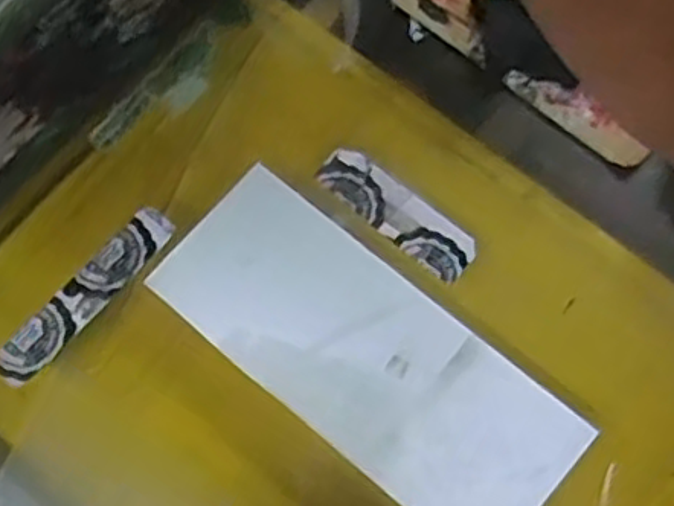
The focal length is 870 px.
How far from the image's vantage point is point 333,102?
68.5 cm

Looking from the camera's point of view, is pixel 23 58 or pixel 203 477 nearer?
pixel 203 477

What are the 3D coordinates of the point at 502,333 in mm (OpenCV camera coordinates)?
(120, 59, 621)

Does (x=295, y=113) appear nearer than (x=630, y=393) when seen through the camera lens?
No

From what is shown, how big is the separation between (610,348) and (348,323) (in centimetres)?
18.7

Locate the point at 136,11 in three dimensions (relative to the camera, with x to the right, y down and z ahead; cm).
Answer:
(-14.7, -17.5, 67.7)

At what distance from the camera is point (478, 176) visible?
662mm

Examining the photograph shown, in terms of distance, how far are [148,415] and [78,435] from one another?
0.156 feet

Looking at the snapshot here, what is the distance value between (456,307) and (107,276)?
9.62 inches

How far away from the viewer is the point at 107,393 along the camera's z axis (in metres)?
0.589

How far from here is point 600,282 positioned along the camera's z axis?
616 mm

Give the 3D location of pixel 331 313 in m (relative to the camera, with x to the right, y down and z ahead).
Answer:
(-0.003, 0.042, 0.583)

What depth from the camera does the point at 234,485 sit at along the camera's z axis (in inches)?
23.02

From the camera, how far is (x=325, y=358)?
571 millimetres

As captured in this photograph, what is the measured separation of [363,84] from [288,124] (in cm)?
6.5

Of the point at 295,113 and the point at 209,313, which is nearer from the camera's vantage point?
the point at 209,313

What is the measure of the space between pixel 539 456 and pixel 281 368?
177mm

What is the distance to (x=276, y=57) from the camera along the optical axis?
68.6cm

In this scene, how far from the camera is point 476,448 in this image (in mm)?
552

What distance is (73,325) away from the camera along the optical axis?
0.584 meters

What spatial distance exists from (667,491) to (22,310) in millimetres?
465
